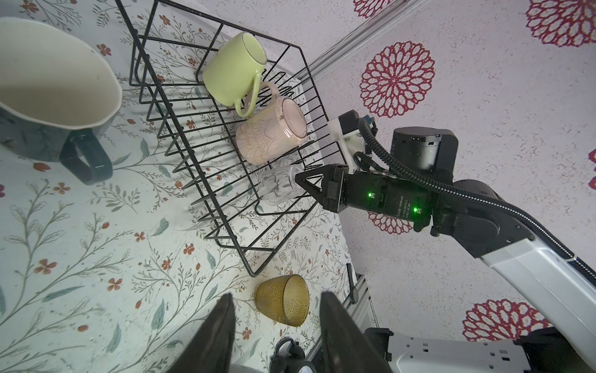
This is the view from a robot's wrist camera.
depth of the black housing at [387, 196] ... 29.7 cm
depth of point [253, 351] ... 35.4 cm
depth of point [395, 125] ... 66.5 cm
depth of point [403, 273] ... 68.9 cm
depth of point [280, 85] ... 64.9 cm
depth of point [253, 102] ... 38.3 cm
